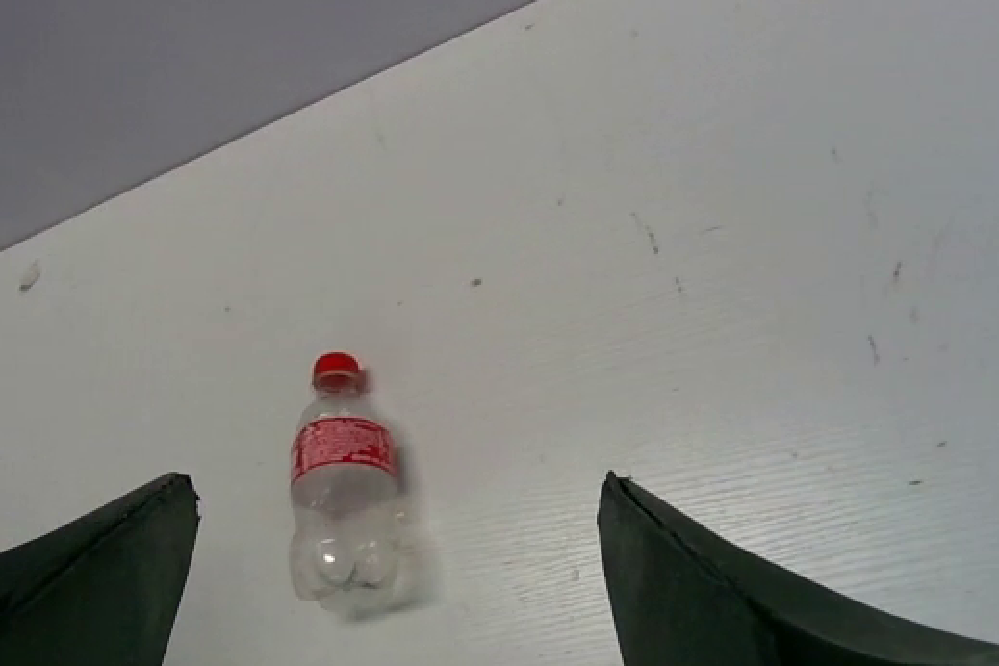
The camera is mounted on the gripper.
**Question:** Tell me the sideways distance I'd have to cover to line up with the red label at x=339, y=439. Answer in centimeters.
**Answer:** Left by 4.5cm.

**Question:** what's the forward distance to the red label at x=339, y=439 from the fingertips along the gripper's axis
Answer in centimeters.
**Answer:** 17.8cm.

